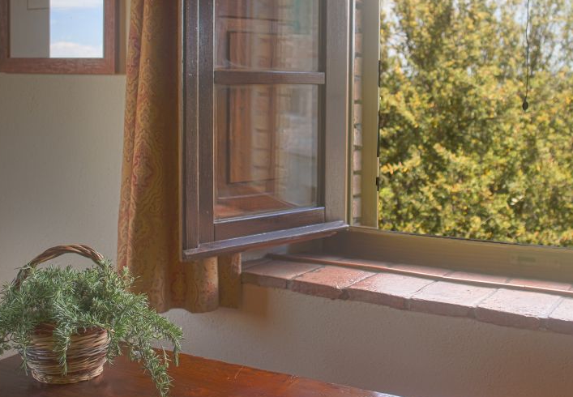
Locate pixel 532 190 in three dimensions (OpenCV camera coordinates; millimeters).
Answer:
(1082, -33, 3460)

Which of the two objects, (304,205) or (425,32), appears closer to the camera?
(304,205)

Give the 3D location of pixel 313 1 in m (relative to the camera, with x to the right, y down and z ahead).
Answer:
(0.08, -0.58, 2.31)

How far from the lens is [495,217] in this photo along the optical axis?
3509 millimetres

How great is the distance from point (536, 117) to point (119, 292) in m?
2.28

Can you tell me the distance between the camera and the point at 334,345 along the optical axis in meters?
2.25

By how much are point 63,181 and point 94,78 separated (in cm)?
39

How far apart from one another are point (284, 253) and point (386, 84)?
1368 millimetres

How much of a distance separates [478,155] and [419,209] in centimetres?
36

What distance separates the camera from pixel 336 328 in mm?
2241

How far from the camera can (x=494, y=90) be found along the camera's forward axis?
3460 millimetres

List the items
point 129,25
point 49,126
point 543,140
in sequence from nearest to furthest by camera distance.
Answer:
1. point 129,25
2. point 49,126
3. point 543,140

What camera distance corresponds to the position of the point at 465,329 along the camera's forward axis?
2.04 m

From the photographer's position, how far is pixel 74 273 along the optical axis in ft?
6.06

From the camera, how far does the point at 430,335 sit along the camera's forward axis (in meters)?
2.10

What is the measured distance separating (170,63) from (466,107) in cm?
173

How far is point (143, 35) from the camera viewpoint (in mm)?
2163

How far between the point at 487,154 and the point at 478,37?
52 centimetres

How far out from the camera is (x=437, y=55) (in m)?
3.56

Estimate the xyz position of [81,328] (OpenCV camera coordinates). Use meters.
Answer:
(-0.44, 0.28, 1.76)

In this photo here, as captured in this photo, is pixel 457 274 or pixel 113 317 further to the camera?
pixel 457 274

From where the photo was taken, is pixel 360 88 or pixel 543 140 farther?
pixel 543 140

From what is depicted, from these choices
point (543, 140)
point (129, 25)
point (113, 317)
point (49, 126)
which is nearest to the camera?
point (113, 317)
